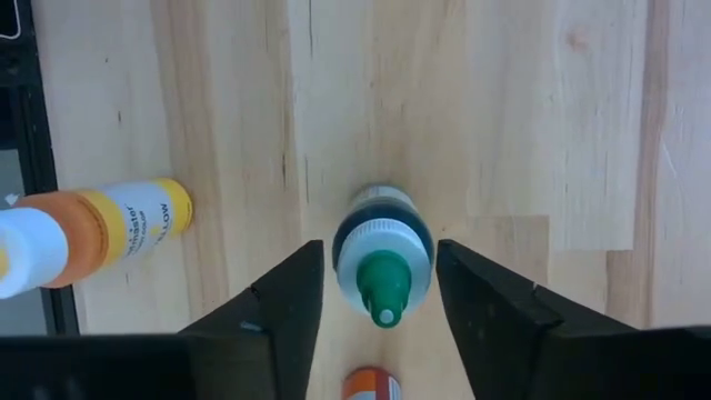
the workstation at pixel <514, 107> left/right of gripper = right
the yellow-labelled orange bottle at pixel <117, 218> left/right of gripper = left
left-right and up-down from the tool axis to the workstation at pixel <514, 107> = right by 71 millimetres and up by 35 millimetres
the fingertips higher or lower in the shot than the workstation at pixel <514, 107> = lower
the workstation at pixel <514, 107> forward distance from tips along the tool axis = 93 millimetres
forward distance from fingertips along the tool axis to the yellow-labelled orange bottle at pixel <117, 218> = 37 millimetres
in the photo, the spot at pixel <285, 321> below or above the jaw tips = below
